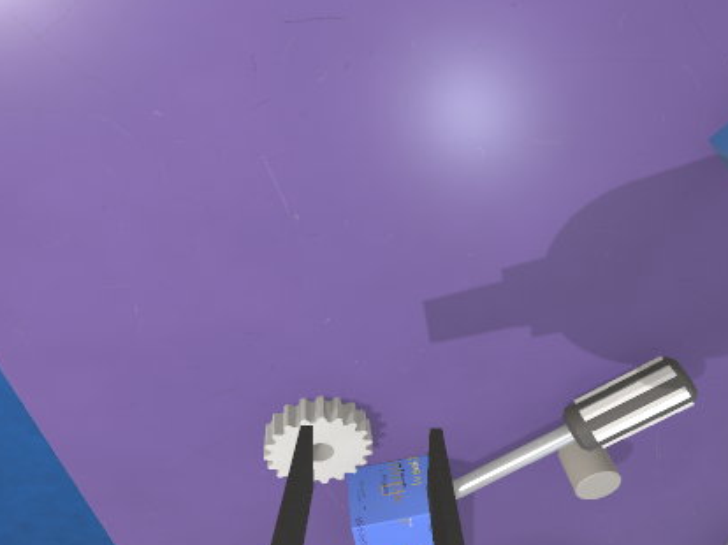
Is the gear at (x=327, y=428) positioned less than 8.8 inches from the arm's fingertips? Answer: Yes.
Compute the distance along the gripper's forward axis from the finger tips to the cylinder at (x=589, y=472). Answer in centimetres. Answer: 11.0
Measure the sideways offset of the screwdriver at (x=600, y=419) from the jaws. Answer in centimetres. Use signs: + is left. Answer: -11.9
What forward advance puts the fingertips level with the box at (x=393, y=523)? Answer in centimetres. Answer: 8.5
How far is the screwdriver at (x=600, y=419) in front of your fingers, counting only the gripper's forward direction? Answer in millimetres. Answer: 98
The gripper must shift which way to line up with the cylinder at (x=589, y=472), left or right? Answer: right
